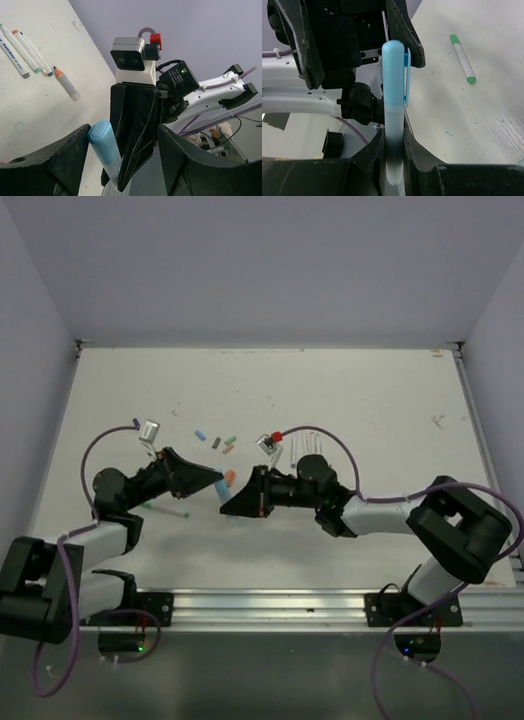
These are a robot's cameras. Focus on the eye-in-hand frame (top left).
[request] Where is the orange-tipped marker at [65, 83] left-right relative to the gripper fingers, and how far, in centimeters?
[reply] 16.4 centimeters left
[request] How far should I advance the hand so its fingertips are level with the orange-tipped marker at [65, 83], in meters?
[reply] about 0.222 meters
